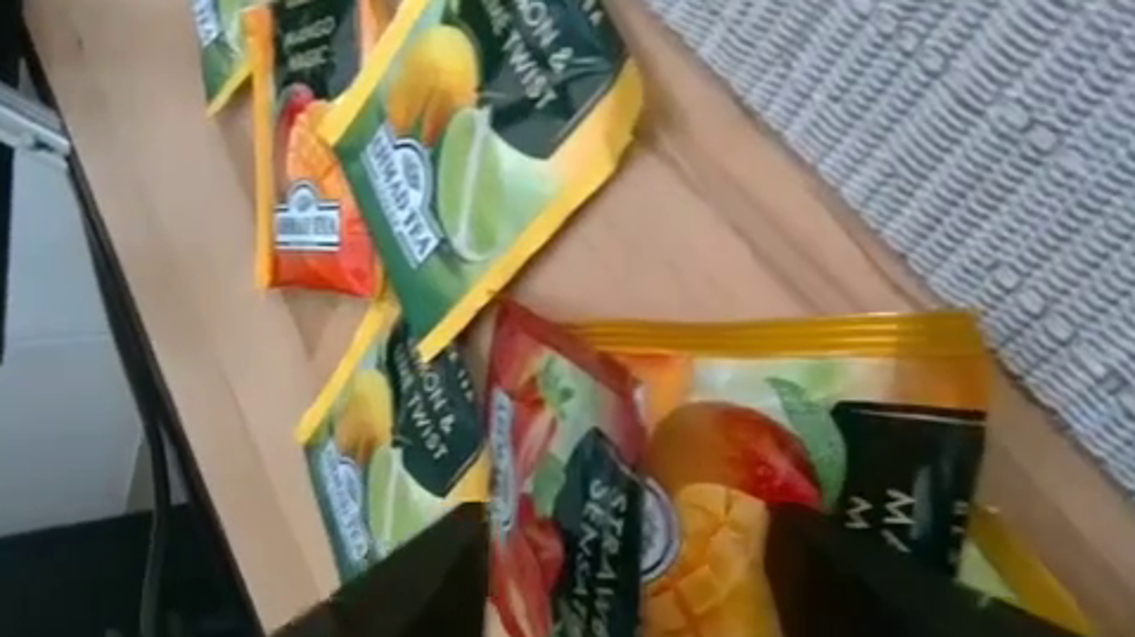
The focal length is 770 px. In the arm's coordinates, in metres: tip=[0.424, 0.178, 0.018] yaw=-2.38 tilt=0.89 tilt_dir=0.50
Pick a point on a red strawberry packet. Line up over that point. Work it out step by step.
Red strawberry packet: pixel (569, 562)
Spot straight below the gripper: (645, 531)
Offset right in the image: about -0.013 m
Offset up in the image: about -0.008 m
Image right, in the arm's axes = (cos(yaw), sin(yaw)) = (cos(-2.38), sin(-2.38)) = (-0.724, -0.690)
Image up, in the arm's axes = (-sin(yaw), cos(yaw)) = (0.690, -0.724)
Move = offset right * image right + offset up * image up = -0.013 * (-0.724, -0.690) + (-0.008) * (0.690, -0.724) = (0.004, 0.015) m
Target = tip + move = (0.424, 0.178) + (0.004, 0.015) = (0.428, 0.193) m
Distance to move = sqrt(0.004^2 + 0.015^2) = 0.016 m
Lined up before moving (within 0.02 m)? 0.016 < 0.02, so yes
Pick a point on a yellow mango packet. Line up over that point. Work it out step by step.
Yellow mango packet: pixel (818, 446)
Spot straight below the gripper: (645, 531)
Offset right in the image: about 0.016 m
Offset up in the image: about 0.012 m
Image right, in the arm's axes = (cos(yaw), sin(yaw)) = (cos(-2.38), sin(-2.38)) = (-0.724, -0.690)
Image up, in the arm's axes = (-sin(yaw), cos(yaw)) = (0.690, -0.724)
Move = offset right * image right + offset up * image up = 0.016 * (-0.724, -0.690) + 0.012 * (0.690, -0.724) = (-0.003, -0.020) m
Target = tip + move = (0.424, 0.178) + (-0.003, -0.020) = (0.421, 0.158) m
Distance to move = sqrt((-0.003)^2 + (-0.020)^2) = 0.02022 m
Lined up before moving (within 0.02 m)? 0.02022 >= 0.02, so no
